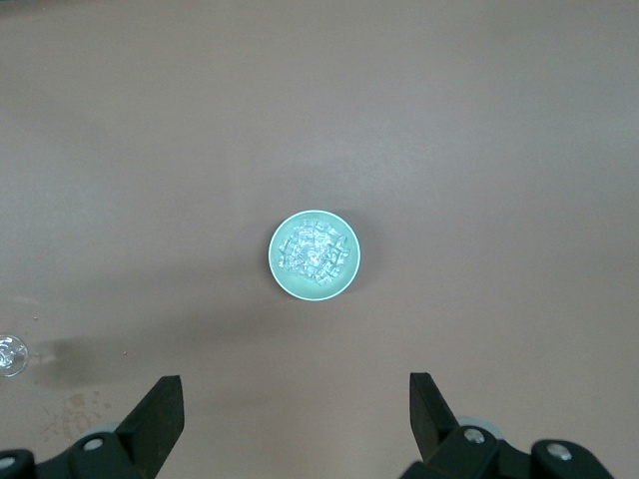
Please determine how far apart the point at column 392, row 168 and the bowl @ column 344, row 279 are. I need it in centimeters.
Approximately 19.2 centimeters.

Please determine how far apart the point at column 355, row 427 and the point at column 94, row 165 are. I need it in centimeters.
Approximately 60.1 centimeters.

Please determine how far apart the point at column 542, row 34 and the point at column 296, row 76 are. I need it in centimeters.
Approximately 39.0 centimeters.

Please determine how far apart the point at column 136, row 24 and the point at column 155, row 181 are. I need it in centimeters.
Approximately 23.7 centimeters.

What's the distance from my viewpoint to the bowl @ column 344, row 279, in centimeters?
Approximately 59.0 centimeters.

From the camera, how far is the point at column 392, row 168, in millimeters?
Approximately 611 millimeters.

